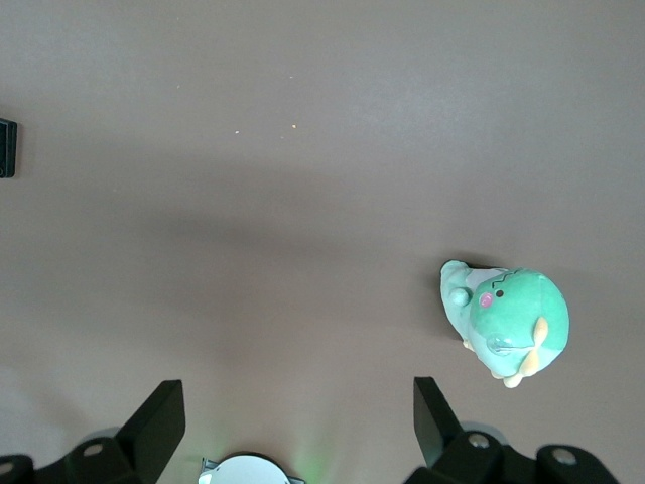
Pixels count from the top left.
Relative to the camera, the phone at [7, 148] sits at a depth of 553mm.
Relative to the camera, the spot at [330, 383] sits at a depth of 640mm.
Relative to the camera, the spot at [378, 301] sits at a depth of 595mm.
Relative to the camera, the spot at [399, 421] sits at a depth of 652mm.
Relative to the camera, the spot at [279, 292] sits at a depth of 602mm.
